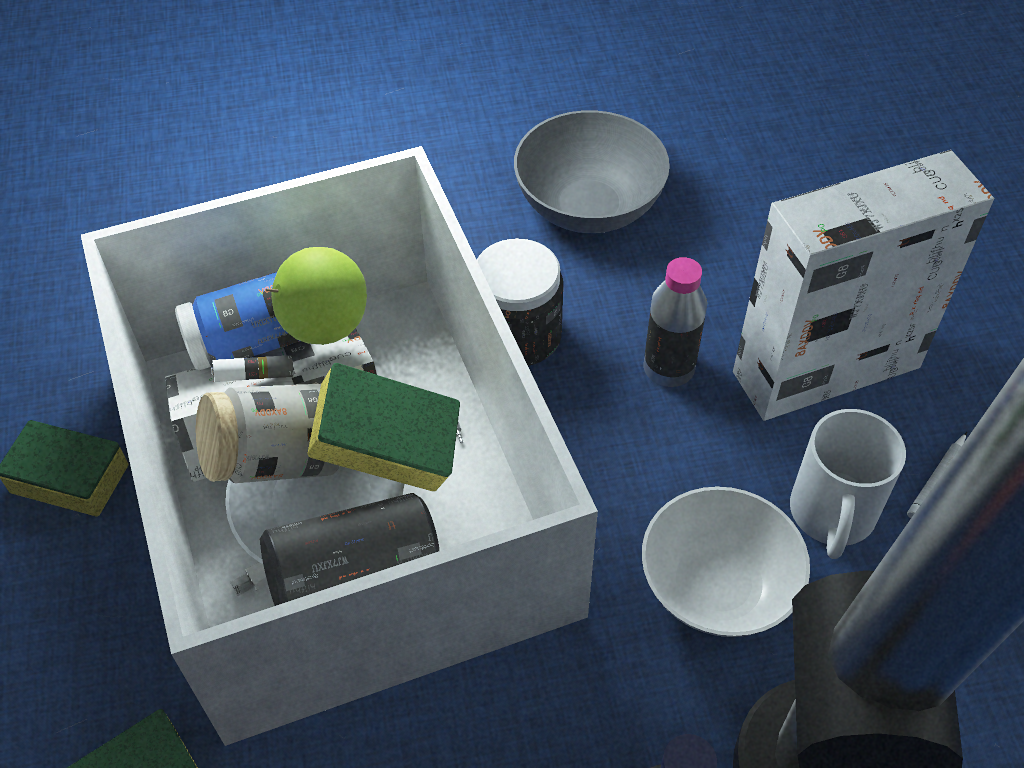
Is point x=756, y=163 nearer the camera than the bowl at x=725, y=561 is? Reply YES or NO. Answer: NO
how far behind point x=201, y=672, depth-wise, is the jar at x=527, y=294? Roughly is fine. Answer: about 243mm
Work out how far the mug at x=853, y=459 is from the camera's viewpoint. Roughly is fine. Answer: about 1020mm
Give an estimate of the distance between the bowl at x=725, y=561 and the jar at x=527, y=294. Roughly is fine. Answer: about 286mm
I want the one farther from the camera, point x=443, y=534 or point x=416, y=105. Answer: point x=416, y=105
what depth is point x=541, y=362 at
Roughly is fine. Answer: about 1123mm
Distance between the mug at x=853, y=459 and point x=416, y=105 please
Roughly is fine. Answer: about 640mm
